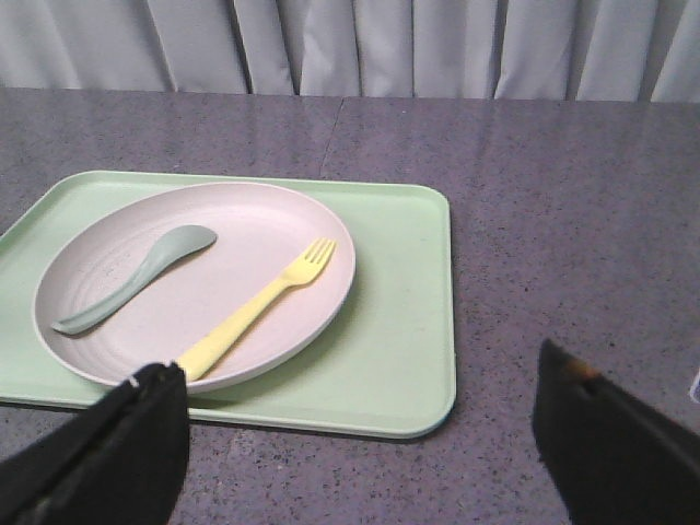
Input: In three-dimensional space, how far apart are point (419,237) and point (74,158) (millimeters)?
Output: ~397 mm
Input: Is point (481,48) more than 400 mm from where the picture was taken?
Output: Yes
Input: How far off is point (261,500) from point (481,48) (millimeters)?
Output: ~586 mm
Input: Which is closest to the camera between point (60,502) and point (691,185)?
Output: Point (60,502)
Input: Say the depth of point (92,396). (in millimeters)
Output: ~341 mm
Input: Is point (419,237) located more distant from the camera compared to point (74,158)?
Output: No
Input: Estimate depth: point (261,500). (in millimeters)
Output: ~289 mm
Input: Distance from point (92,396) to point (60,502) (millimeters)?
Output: ~302 mm
